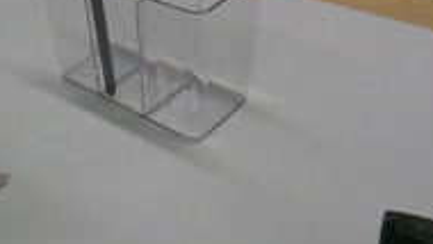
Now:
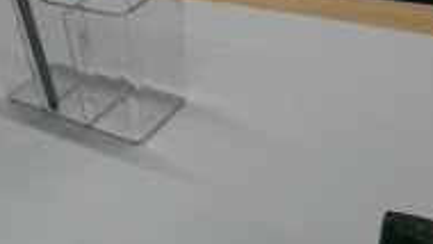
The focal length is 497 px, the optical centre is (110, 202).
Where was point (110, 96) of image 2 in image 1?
[171, 87]
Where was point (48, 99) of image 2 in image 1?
[106, 83]
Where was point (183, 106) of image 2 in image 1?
[243, 104]
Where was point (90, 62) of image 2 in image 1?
[155, 50]
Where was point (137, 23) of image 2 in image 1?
[212, 21]
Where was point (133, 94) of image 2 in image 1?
[195, 87]
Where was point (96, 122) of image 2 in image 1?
[153, 112]
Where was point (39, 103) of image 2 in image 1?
[96, 86]
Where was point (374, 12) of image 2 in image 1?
out of view
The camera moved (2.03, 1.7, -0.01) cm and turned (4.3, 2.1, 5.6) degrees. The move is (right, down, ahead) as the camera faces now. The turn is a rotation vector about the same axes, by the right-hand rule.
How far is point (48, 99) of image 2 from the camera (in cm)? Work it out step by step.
Match in image 1: (106, 83)
Lens distortion: small
Corrected for the turn = (106, 83) rotated by (-4.3, -2.1, -5.6) degrees = (78, 123)
Shift in x = 78 - 48 = 30 px
Pixels from centre = 78 - 110 = -32 px
Depth = (focal length × move right - pixels from centre × move ahead) / shift = (497 × 2.03 - (-32) × (-0.01)) / 30 = (1008.91 - 0.32) / 30 = 1008.59 / 30 = 33.6 cm
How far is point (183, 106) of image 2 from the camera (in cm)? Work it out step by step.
Match in image 1: (243, 104)
Lens distortion: small
Corrected for the turn = (243, 104) rotated by (-4.3, -2.1, -5.6) degrees = (214, 132)
Shift in x = 214 - 183 = 31 px
Pixels from centre = 214 - 110 = 104 px
Depth = (focal length × move right - pixels from centre × move ahead) / shift = (497 × 2.03 - 104 × (-0.01)) / 31 = (1008.91 - (-1.04)) / 31 = 1009.95 / 31 = 32.6 cm
